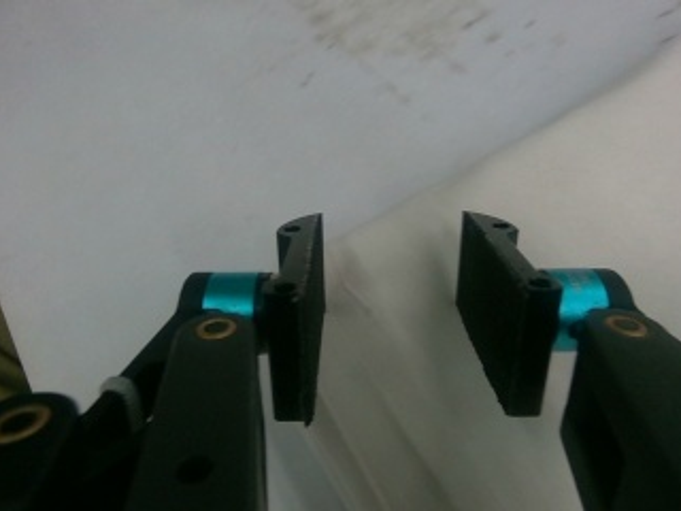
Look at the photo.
<question>Now find how far the surface at 162,62 is from the cloth located at 641,160. Use centimeters. Tell me briefly.</question>
<answer>The distance is about 16.9 cm.</answer>
<question>I'd like the distance from the camera to the cloth located at 641,160. Use centimeters. Tell me briefly.</question>
<answer>Its depth is about 13.3 cm.</answer>
<question>What's the range from the camera to the surface at 596,477 (centimeters)? Tell me briefly.</question>
<answer>About 6.3 cm.</answer>
